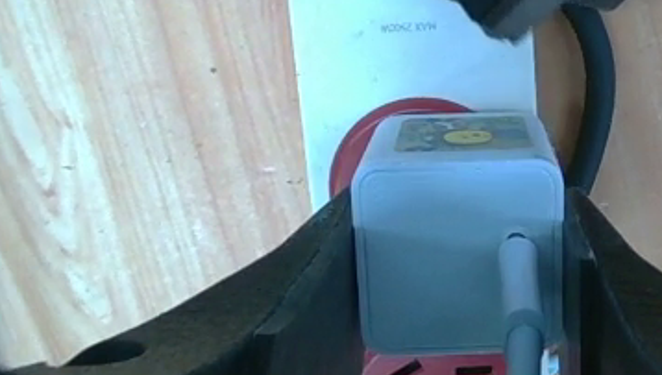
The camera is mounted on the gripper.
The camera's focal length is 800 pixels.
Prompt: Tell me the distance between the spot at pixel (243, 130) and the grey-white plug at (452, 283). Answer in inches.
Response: About 3.5 in, straight-line.

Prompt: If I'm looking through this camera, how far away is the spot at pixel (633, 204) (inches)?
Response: Estimated at 7.4 in.

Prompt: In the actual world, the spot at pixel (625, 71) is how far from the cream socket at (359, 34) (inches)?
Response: Roughly 2.8 in in a straight line.

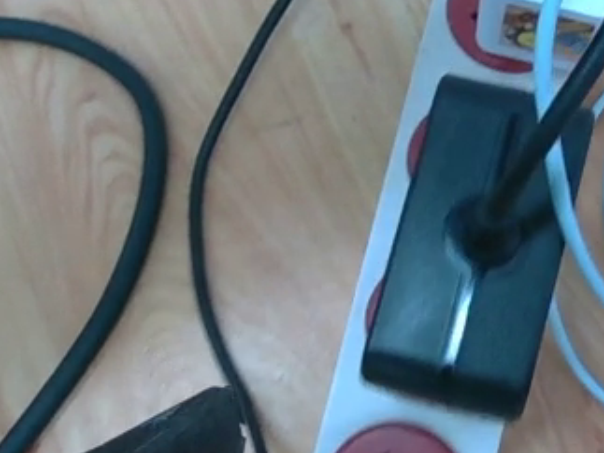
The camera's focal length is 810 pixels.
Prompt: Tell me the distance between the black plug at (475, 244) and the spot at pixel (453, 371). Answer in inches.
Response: About 0.9 in, straight-line.

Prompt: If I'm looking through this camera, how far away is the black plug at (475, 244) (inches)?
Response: Estimated at 5.5 in.

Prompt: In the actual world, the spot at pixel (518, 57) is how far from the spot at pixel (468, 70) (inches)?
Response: Roughly 0.6 in in a straight line.

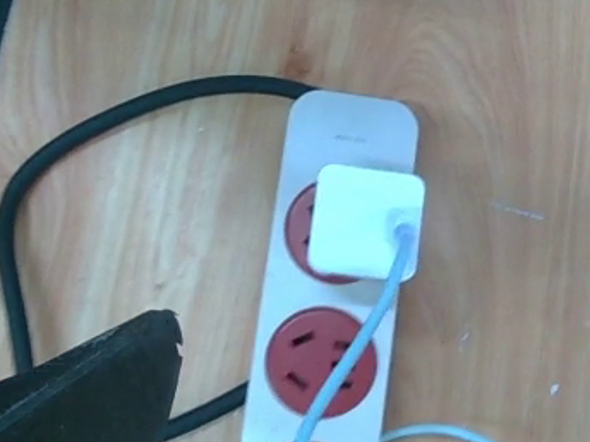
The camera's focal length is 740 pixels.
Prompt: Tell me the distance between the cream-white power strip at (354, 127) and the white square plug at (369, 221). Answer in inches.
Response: About 2.0 in, straight-line.

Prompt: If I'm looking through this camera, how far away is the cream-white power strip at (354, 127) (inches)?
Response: Estimated at 10.2 in.

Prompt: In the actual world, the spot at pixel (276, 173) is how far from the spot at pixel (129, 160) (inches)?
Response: Roughly 2.3 in in a straight line.

